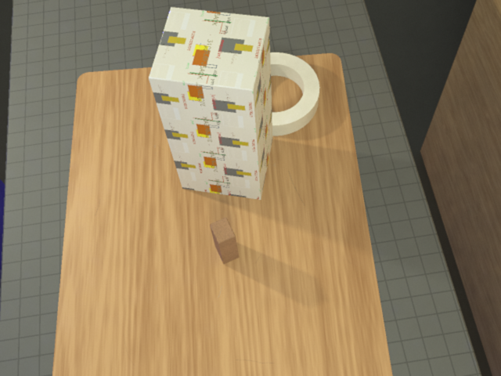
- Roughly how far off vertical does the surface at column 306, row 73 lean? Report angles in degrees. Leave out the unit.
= 90
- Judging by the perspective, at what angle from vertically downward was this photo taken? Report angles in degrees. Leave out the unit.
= 28
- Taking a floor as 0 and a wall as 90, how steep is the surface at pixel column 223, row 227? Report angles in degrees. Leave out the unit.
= 0
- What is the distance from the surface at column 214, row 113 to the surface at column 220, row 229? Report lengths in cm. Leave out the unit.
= 13.3
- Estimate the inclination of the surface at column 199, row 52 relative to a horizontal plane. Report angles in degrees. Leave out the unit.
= 0
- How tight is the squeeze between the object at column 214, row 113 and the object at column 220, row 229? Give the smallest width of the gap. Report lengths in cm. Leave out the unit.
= 5.6
